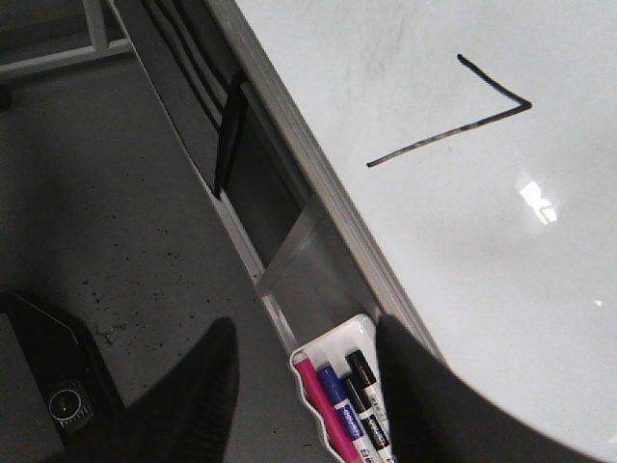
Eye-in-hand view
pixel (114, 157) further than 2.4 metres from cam No
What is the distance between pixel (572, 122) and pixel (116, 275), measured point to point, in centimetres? I get 101.9 centimetres.
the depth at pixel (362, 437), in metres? Estimated at 0.403 metres.
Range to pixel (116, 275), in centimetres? Around 106.7 centimetres.
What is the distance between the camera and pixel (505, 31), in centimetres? About 25.4 centimetres from the camera.
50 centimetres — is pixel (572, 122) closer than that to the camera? Yes
